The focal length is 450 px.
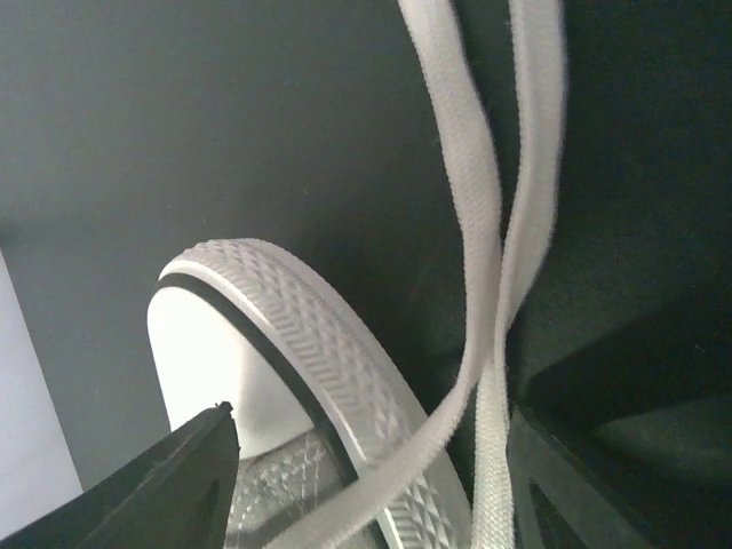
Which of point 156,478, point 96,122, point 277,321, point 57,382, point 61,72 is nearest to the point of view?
point 156,478

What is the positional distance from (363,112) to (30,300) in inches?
25.33

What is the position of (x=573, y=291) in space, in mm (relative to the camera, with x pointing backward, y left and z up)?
(-85, -41, -3)

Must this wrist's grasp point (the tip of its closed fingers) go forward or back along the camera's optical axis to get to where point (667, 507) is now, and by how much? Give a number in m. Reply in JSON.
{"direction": "back", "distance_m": 0.040}

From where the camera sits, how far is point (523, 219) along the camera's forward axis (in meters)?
0.09

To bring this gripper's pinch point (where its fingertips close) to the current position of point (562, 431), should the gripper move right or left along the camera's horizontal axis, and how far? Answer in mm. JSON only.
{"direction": "right", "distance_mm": 32}

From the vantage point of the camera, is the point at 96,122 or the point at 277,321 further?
the point at 96,122

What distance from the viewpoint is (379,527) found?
0.10m

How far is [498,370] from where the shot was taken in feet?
0.31

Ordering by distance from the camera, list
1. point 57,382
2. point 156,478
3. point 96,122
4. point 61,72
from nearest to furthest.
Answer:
point 156,478, point 96,122, point 61,72, point 57,382

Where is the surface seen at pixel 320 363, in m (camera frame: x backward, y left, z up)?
(-0.102, 0.009, -0.020)

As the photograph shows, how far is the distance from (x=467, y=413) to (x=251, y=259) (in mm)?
64

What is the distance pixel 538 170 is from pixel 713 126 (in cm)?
2.6

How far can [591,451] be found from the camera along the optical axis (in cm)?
7.0

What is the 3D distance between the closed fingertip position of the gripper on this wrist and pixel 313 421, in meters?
0.01

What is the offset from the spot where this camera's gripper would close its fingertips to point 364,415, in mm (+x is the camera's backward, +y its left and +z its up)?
(-5, 2, 2)

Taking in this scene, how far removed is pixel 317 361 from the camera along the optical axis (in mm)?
102

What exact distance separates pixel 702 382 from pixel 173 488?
0.282 ft

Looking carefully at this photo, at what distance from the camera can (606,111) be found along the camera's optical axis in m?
0.07

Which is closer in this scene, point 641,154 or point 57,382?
point 641,154

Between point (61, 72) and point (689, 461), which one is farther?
point (61, 72)

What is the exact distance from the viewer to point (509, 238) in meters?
0.09

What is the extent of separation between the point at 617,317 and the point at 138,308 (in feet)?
0.85

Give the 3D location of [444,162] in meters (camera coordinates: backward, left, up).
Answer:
(-0.099, -0.018, 0.025)

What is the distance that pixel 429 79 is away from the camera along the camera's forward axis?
0.10 metres

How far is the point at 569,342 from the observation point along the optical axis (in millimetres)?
88

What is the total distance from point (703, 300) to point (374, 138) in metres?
0.08
